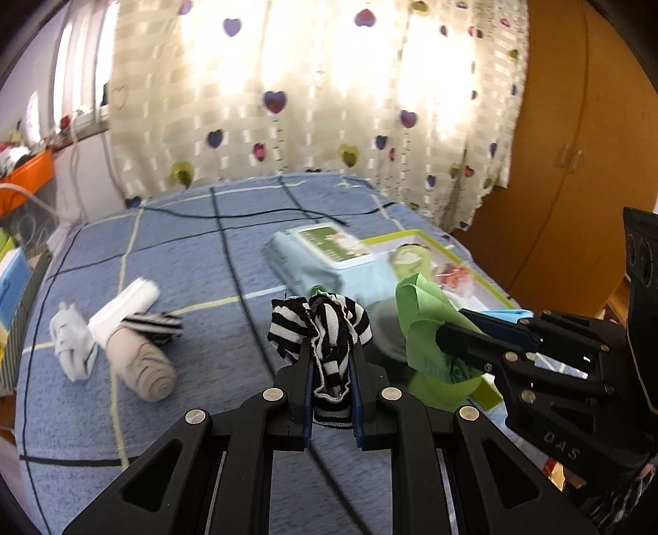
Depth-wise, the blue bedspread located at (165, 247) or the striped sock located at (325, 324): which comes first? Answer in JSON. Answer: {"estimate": "striped sock"}
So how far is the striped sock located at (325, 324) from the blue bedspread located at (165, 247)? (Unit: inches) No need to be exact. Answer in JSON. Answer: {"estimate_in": 14}
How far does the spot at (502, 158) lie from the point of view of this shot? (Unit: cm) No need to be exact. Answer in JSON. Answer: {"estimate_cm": 75}
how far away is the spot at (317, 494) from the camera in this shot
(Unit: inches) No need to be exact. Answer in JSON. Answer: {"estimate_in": 6}
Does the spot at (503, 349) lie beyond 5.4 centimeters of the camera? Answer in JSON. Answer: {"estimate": true}
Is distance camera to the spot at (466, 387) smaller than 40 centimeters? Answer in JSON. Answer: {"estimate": true}
